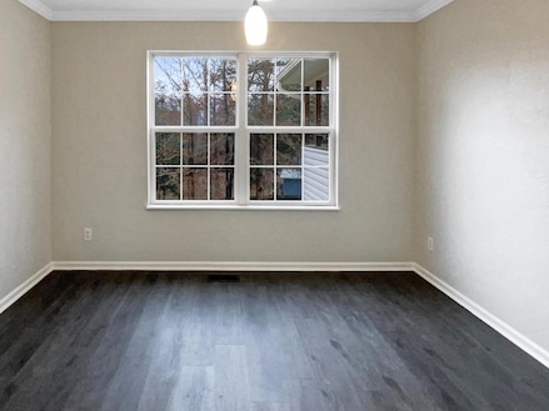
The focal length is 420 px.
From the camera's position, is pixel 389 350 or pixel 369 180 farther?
pixel 369 180

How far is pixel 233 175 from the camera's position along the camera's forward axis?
13.7 feet

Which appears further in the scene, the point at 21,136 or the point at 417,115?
the point at 417,115

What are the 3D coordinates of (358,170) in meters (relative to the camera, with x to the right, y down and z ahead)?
(0.79, -0.34, 4.17)

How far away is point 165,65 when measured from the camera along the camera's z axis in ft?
13.1

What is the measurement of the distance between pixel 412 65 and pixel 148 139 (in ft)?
8.55

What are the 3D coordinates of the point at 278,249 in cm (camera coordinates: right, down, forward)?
(2, 42, 416)

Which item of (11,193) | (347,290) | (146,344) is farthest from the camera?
(347,290)

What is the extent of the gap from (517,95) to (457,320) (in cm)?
159

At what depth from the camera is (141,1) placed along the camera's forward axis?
11.2 feet

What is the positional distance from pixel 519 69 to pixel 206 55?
2548 millimetres

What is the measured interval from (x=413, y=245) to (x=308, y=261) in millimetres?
1031

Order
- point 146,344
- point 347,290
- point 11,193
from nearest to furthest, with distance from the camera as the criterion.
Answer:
point 146,344 → point 11,193 → point 347,290

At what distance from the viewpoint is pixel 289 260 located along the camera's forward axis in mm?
4174

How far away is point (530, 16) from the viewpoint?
2700 mm

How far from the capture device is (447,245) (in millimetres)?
3765

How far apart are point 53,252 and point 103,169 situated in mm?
959

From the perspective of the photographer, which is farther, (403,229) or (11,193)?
(403,229)

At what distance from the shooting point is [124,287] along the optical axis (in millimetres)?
3556

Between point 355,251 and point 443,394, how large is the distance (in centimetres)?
200

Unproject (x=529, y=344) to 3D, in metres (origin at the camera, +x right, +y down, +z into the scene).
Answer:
(1.53, 0.84, 2.82)

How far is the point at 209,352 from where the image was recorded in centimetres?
259

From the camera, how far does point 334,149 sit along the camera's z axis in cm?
420
